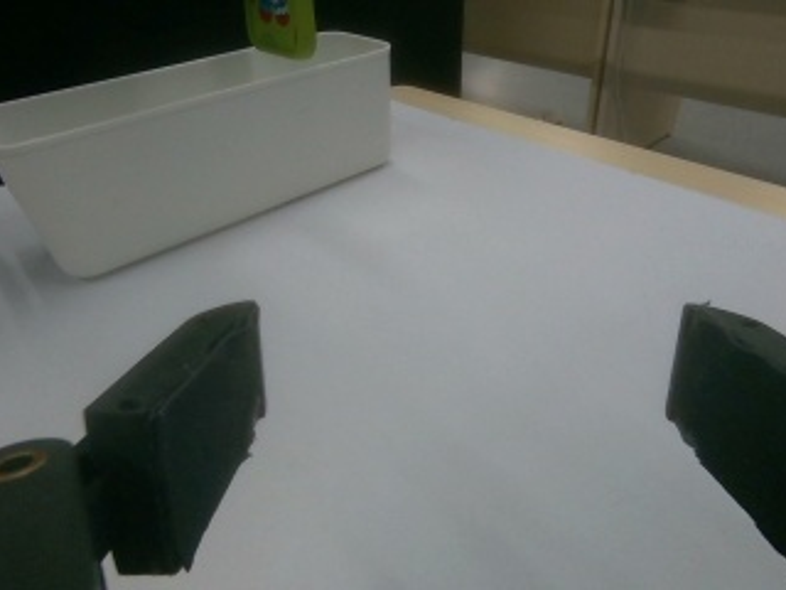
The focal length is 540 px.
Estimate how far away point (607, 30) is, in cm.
159.9
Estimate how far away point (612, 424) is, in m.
0.235
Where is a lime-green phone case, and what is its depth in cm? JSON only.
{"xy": [293, 40], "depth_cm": 36.4}
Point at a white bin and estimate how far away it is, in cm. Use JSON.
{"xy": [141, 158], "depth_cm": 32.6}
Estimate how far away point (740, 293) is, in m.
0.300
